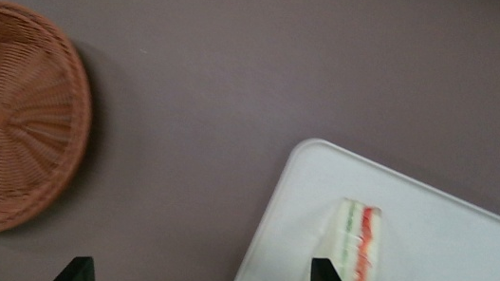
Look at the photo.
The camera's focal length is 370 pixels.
Q: how far is the tray at <444, 273> in front of gripper along the direction its pointing
No need to be exact.
A: 25 cm
Q: what in-plane offset gets the end effector aligned with the tray at <444, 273> in the wrist cam view
No need to be exact.
A: right 27 cm and down 15 cm
